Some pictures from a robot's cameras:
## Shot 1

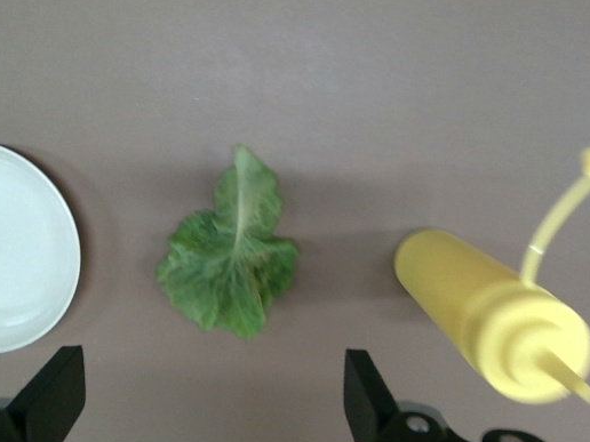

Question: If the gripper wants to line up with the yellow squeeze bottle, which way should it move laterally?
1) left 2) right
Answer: 2)

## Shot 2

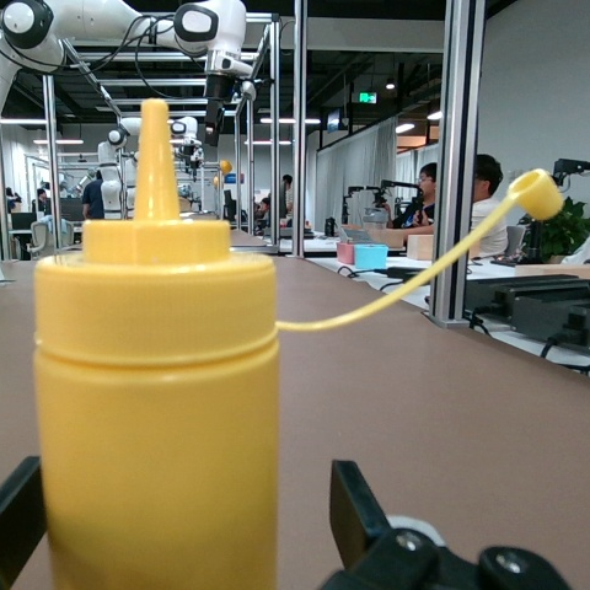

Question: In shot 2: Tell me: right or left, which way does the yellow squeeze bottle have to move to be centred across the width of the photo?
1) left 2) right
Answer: 2)

